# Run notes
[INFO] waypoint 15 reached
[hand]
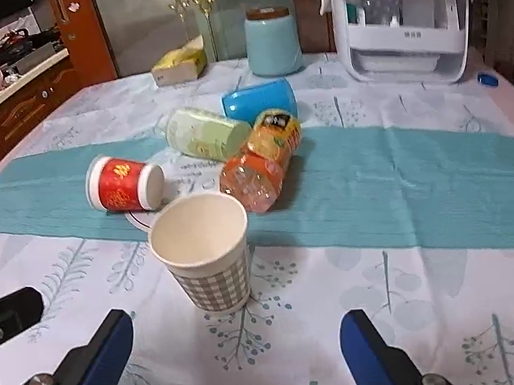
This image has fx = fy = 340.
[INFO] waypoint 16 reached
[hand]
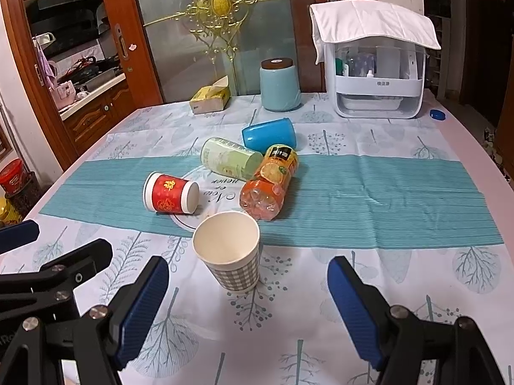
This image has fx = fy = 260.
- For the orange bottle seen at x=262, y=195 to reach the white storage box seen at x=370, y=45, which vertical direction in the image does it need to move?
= up
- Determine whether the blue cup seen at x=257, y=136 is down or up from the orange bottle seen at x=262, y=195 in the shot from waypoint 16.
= up
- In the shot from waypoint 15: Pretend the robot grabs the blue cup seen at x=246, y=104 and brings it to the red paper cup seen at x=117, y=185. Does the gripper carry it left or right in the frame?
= left
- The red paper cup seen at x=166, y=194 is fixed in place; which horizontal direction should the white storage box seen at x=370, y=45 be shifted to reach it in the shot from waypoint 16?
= left
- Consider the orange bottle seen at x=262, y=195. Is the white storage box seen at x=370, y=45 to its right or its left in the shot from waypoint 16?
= right
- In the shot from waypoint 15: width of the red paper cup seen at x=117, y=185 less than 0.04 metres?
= No
